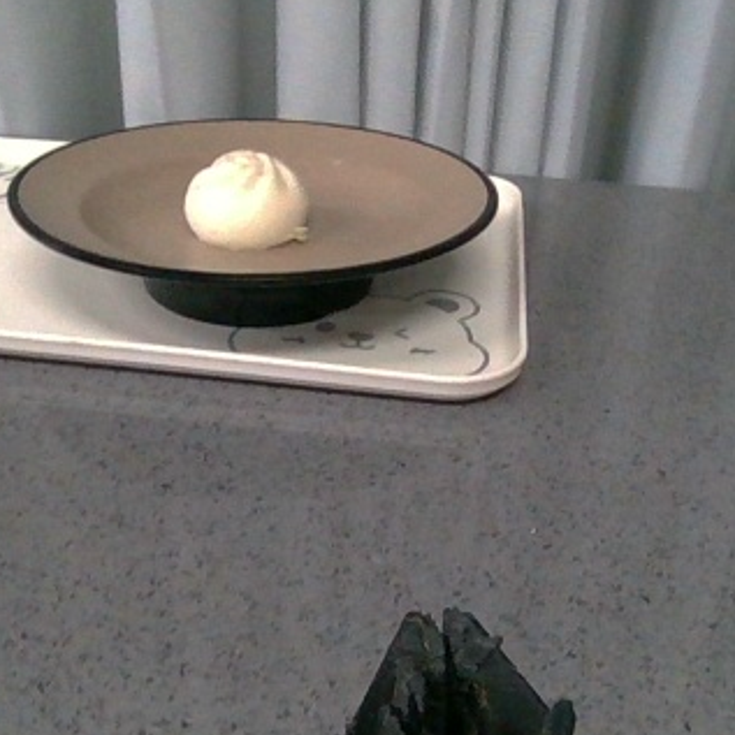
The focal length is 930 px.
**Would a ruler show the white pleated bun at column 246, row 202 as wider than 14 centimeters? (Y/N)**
N.

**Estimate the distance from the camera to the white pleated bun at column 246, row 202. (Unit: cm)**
41.8 centimeters.

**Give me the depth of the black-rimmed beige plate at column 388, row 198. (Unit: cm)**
48.0 centimeters.

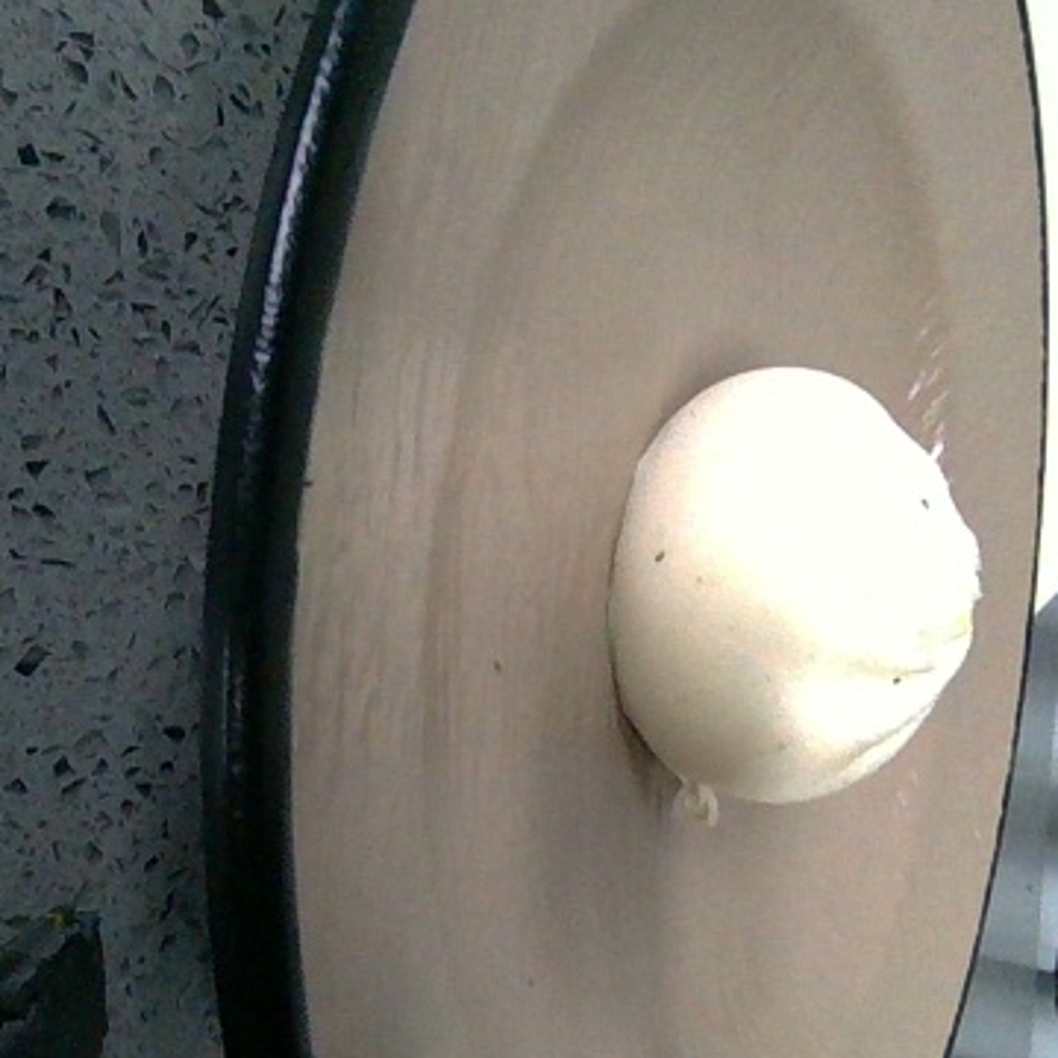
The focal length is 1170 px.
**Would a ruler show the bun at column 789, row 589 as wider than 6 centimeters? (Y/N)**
N.

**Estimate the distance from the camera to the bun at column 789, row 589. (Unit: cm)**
13.3 centimeters.

